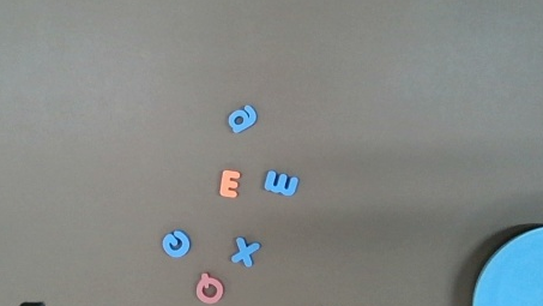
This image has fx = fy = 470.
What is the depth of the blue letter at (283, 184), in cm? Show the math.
Real size ≈ 3.8 cm
Edge pixels: (266, 179), (296, 188)
Size in the image = √((296 - 266)² + (188 - 179)²) = 31 px
Distance from the camera = focal length · real size / size in the image = 470 · 3.8 / 31 = 57.6 cm
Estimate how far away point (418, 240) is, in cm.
56.9
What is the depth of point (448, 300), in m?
0.57
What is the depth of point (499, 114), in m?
0.55
